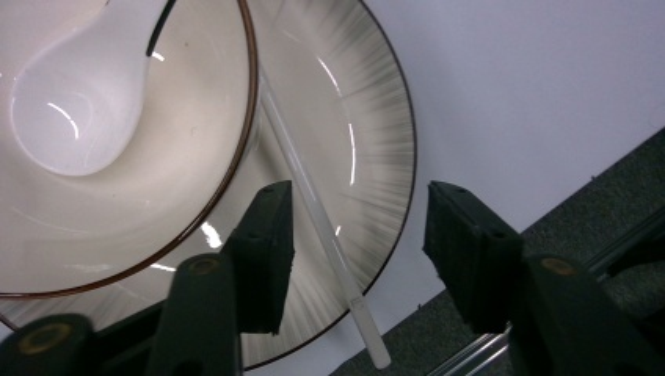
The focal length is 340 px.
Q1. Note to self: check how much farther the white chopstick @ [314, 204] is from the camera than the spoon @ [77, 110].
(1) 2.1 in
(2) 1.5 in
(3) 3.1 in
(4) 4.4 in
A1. (2) 1.5 in

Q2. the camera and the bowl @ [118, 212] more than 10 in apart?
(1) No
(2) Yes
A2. (1) No

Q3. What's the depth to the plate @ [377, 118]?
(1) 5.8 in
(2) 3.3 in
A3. (1) 5.8 in

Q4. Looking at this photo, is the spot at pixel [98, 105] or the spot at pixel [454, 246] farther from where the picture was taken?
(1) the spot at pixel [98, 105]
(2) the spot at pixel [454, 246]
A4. (1) the spot at pixel [98, 105]

